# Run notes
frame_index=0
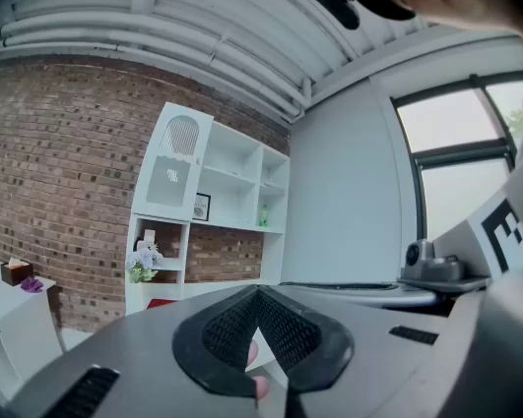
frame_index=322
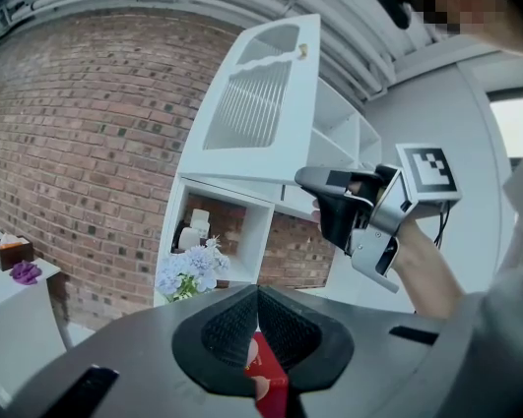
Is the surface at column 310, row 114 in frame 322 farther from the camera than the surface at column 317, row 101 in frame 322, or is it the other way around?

The surface at column 317, row 101 in frame 322.

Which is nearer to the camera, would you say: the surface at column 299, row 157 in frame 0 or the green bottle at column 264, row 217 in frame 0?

The green bottle at column 264, row 217 in frame 0.

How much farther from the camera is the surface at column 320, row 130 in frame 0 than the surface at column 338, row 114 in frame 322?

69.6 cm.

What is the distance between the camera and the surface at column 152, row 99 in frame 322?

51.8 cm.

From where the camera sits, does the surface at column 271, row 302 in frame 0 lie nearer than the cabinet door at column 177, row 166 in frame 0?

Yes.

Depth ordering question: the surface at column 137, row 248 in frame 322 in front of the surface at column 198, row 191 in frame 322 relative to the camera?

No.

